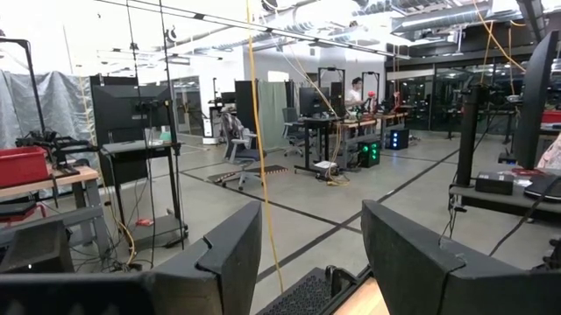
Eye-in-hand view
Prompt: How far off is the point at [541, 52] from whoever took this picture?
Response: approximately 97 centimetres

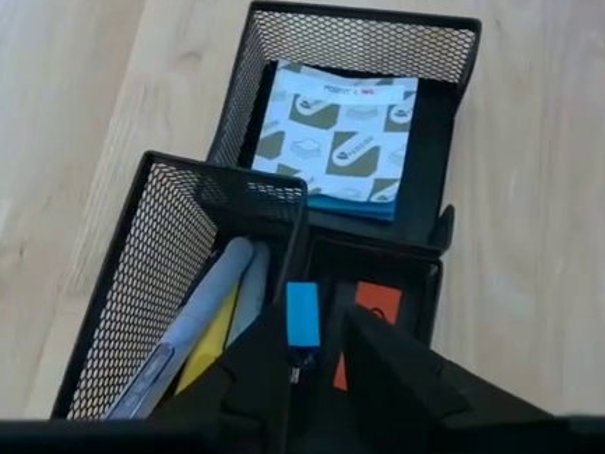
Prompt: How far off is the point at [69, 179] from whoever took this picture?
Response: approximately 25 centimetres

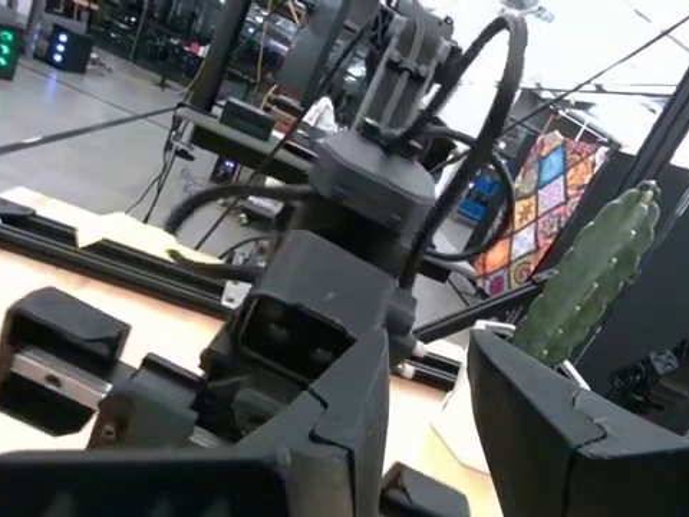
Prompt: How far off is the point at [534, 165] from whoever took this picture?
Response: approximately 425 centimetres

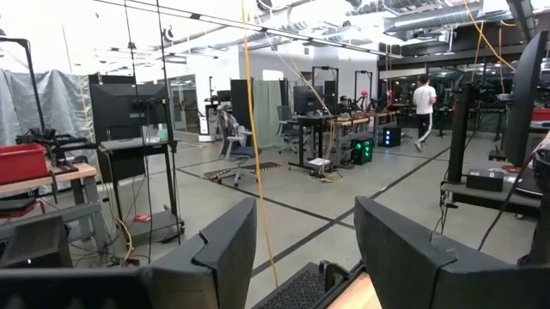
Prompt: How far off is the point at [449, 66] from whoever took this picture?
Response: approximately 615 centimetres

